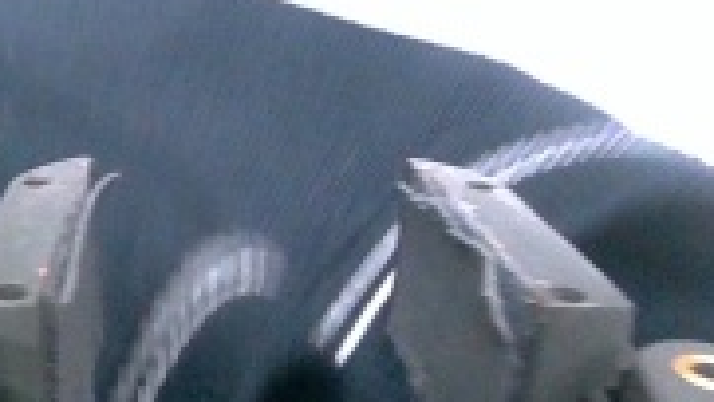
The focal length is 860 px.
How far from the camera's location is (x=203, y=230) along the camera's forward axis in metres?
0.174

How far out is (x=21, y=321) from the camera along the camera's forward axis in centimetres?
7.3

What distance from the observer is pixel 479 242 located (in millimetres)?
94

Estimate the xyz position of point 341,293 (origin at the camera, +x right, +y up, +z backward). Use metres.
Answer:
(-0.004, -0.017, -0.163)

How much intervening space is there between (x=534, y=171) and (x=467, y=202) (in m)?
0.076

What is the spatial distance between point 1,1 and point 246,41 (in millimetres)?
65

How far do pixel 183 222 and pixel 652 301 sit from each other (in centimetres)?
9.3

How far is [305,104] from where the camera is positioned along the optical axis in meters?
0.193

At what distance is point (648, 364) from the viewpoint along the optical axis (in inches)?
3.10

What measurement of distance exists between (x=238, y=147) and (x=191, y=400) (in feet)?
0.210

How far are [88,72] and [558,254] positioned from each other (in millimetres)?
141

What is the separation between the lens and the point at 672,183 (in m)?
0.172

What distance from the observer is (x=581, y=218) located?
0.559ft

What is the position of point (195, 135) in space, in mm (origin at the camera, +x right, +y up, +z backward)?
(-37, 15, -189)

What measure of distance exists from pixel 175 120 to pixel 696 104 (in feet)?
0.407

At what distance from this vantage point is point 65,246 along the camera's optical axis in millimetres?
86

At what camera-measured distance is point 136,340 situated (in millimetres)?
154

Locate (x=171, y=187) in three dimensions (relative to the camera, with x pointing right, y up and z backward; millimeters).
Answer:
(-40, 3, -181)
